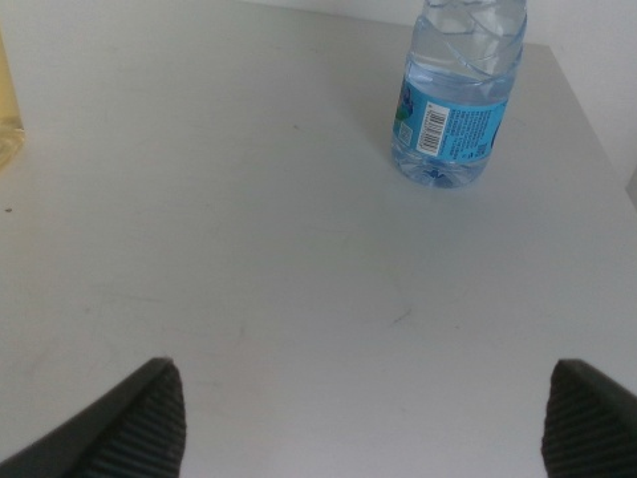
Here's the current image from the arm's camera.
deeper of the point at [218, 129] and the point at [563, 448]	the point at [218, 129]
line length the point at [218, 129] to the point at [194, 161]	4.1 cm
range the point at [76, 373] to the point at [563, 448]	21.2 cm
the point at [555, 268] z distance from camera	34.4 cm
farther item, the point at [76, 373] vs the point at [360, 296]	the point at [360, 296]
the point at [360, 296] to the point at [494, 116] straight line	13.7 cm
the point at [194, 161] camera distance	38.1 cm
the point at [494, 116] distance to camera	35.1 cm
